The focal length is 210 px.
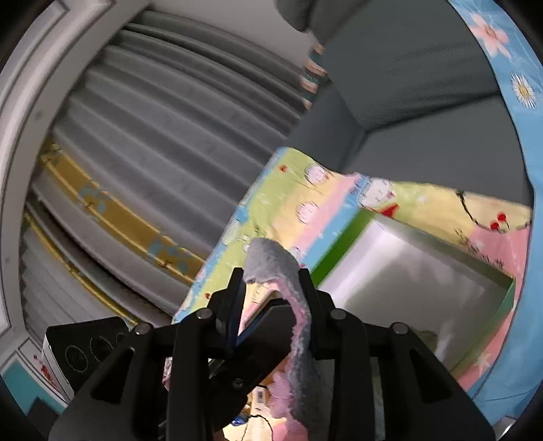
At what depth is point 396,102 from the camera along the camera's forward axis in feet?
1.344

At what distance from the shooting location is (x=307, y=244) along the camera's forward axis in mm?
570

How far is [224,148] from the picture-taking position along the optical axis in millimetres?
1108

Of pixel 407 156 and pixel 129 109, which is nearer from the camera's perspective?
pixel 407 156

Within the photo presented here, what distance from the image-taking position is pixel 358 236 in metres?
0.327

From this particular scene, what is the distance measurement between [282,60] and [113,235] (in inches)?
62.85

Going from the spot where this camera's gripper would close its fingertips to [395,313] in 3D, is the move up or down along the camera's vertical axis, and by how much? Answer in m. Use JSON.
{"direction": "down", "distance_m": 0.083}

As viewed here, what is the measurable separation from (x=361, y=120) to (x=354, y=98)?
8.3 centimetres

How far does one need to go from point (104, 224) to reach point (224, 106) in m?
1.072

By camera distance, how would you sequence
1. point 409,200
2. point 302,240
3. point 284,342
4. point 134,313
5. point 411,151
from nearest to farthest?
point 284,342 → point 409,200 → point 411,151 → point 302,240 → point 134,313

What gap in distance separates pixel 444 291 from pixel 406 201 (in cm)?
19.3

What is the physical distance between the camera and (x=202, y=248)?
1159mm

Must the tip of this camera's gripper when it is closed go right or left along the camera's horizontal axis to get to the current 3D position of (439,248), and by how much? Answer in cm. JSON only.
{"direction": "right", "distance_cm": 17.6}

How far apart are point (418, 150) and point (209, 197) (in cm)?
102.2

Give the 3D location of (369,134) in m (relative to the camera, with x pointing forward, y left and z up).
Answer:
(0.650, -0.348, 0.314)

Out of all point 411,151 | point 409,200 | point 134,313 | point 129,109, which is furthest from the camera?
point 134,313

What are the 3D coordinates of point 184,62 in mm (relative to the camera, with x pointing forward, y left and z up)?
(973, 575, 1036)

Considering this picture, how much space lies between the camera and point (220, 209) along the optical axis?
1.145 m

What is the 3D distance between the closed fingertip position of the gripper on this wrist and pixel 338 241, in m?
0.226

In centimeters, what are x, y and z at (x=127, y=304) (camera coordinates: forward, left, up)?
(107.2, 97.5, -55.4)

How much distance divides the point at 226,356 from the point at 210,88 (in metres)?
1.339

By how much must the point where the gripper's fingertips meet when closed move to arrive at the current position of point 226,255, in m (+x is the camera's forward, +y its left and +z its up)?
(0.627, 0.173, -0.089)

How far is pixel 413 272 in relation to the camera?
23.1 cm

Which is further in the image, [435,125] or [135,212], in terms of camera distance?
[135,212]

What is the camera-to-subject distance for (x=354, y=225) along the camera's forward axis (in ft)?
1.061

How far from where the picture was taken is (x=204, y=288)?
767mm

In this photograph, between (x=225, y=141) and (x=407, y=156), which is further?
(x=225, y=141)
